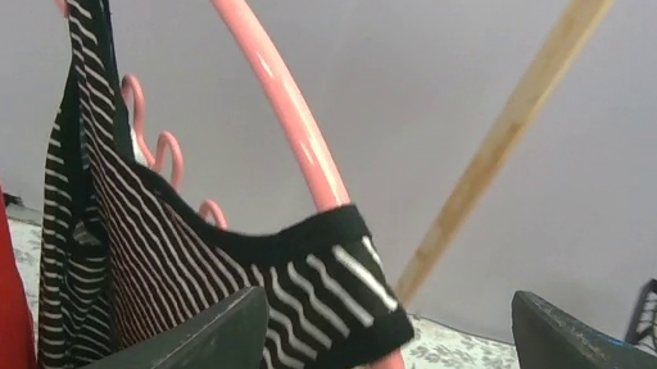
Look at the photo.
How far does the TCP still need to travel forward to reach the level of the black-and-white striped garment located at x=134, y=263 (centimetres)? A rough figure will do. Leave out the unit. 9
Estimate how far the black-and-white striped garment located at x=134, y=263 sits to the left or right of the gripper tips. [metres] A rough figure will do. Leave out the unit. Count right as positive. -0.15
